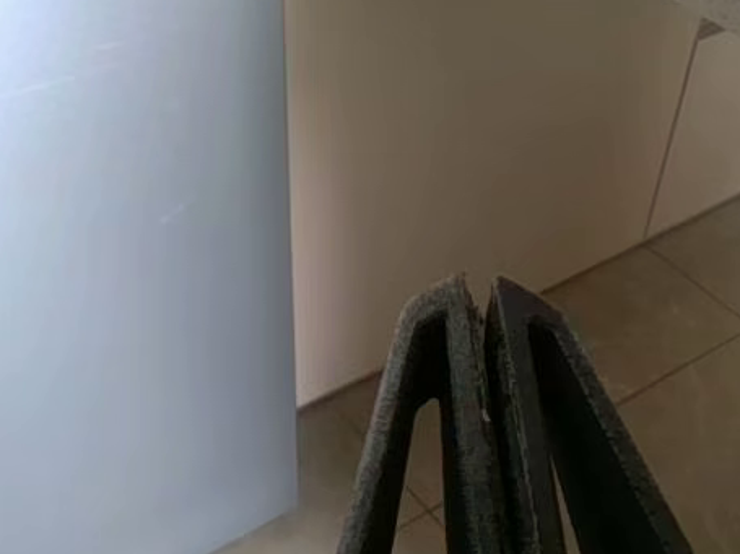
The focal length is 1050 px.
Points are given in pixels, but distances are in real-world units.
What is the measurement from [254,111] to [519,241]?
0.550 metres

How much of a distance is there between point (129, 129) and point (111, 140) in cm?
1.6

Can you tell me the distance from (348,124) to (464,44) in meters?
0.145

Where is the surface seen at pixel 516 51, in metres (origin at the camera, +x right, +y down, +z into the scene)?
(0.154, -0.237, 1.126)

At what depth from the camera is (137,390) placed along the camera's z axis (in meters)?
0.955

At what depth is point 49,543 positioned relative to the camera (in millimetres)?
1002

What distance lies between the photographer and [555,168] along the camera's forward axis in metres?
1.282

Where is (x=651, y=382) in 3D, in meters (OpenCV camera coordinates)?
(0.377, 0.140, 1.407)

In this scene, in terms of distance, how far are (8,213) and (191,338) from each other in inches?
9.01

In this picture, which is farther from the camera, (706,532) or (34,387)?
(706,532)

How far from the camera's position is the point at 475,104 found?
44.72 inches

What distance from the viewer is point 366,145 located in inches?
42.58

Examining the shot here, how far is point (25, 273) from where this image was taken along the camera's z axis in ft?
2.681

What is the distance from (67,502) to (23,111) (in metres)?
0.409

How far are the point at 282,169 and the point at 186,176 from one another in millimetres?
92

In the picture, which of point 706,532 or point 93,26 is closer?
point 93,26

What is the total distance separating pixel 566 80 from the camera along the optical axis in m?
1.200

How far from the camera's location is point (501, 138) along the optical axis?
1193 mm

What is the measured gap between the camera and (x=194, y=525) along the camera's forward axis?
3.675 ft

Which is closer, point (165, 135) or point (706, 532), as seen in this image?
point (165, 135)

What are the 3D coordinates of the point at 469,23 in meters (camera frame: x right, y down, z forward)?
(0.099, -0.251, 1.066)
